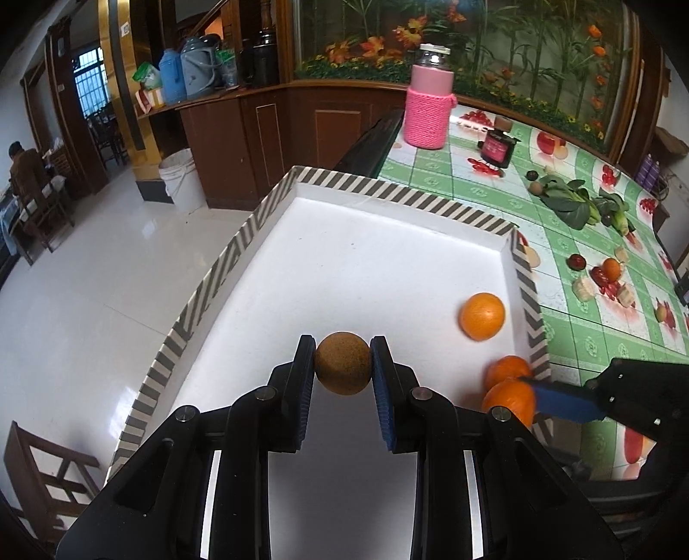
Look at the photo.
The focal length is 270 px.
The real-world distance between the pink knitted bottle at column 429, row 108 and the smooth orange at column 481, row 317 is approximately 0.346m.
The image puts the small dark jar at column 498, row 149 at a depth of 0.354m.
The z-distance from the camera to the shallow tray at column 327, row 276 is 0.200m.
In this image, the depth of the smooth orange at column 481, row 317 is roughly 0.158m.
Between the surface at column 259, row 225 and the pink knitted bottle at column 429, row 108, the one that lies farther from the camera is the pink knitted bottle at column 429, row 108.
